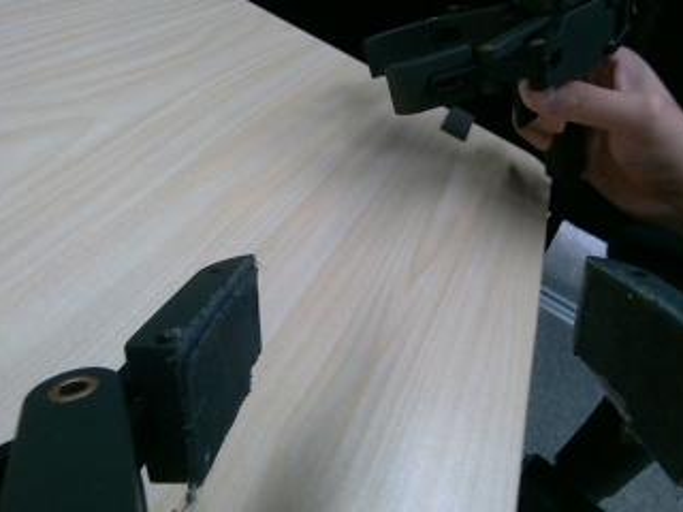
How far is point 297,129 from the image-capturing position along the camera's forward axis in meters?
0.278

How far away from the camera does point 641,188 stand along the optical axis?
0.875 feet

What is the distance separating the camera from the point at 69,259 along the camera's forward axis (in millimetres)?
174

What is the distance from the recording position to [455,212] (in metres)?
0.272

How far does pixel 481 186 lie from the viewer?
0.301 metres

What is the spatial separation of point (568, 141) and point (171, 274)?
9.36 inches

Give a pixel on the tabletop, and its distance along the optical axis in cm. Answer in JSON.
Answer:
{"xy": [139, 161], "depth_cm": 21.9}

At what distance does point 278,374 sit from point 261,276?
0.147 feet

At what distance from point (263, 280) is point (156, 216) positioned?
52mm

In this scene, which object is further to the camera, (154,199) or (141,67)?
(141,67)

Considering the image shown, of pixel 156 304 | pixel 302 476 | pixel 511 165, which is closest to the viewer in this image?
pixel 302 476

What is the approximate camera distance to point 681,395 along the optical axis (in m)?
0.067

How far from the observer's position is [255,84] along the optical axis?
29.7cm

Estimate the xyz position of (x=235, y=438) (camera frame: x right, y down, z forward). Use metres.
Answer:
(-0.033, 0.057, 0.148)

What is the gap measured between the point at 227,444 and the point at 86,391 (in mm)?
90

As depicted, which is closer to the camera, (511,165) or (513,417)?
(513,417)

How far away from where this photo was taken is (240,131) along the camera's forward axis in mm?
259

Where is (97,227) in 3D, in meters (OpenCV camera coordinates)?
(-0.094, -0.011, 0.187)
